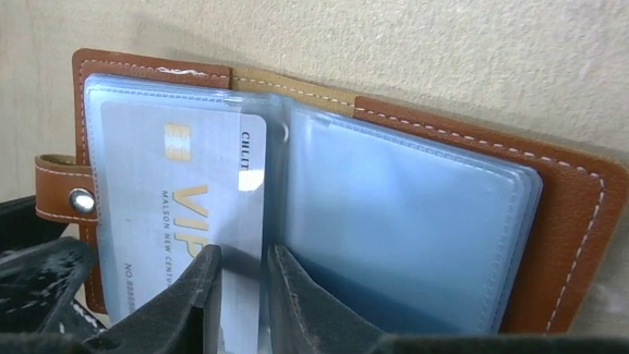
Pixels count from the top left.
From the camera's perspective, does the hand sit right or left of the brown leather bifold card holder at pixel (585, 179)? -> Left.
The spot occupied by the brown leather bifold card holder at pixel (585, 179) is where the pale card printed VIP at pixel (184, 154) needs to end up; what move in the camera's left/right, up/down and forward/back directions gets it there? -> 0.082 metres right / 0.011 metres down / 0.055 metres back.
